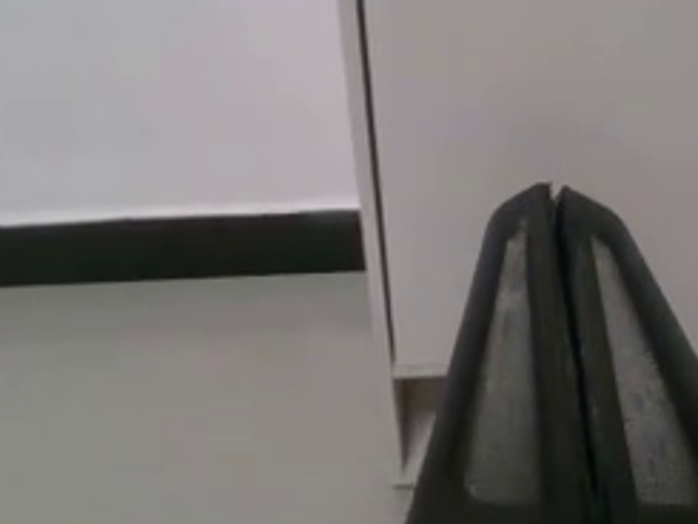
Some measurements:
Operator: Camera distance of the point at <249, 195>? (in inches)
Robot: 32 in
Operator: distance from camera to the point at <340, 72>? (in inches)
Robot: 29 in
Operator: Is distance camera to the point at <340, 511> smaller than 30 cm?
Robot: no
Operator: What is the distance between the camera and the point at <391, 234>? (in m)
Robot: 0.51 m
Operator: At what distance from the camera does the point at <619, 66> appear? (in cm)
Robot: 44 cm
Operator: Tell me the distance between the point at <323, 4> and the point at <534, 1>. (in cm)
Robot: 30 cm
